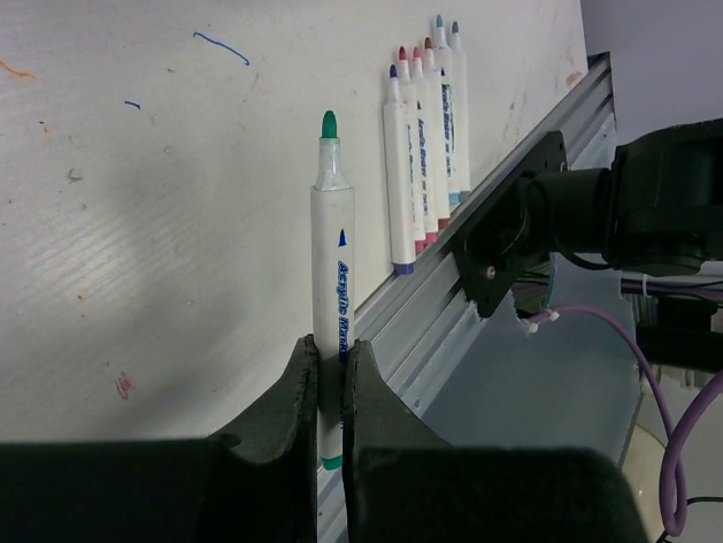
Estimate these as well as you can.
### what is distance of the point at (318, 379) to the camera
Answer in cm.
around 10.7 centimeters

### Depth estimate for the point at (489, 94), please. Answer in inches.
around 13.0 inches

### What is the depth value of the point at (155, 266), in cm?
around 16.1 centimeters

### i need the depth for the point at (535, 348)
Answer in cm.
around 40.6 centimeters

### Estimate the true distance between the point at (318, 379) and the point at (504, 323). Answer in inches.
around 11.0 inches

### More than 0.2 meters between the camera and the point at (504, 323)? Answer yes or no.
yes

